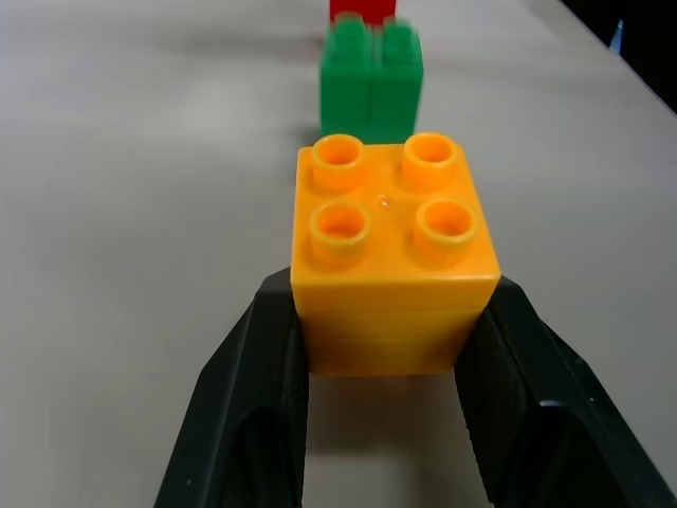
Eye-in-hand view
What's the camera's distance to the surface at (396,412)? Answer: The depth is 8.2 cm.
What's the depth to the surface at (428,304)? Answer: About 7.0 cm.
How far into the scene is the surface at (493,364), counting from the camera? Answer: Roughly 6.8 cm.
Report the depth value at the surface at (497,312). Answer: Roughly 7.0 cm from the viewpoint.
Can you estimate how far the surface at (401,241) is from the surface at (425,250)? Answer: Best guess: 0.5 cm.
Depth reading at the surface at (401,241)? Answer: 7.0 cm, roughly.
Quick check: how far is the surface at (428,304) from the surface at (497,312)? Answer: Around 1.2 cm, point to point.
Distance of the surface at (425,250) from the lens? Answer: The camera is 6.7 cm from the surface at (425,250).
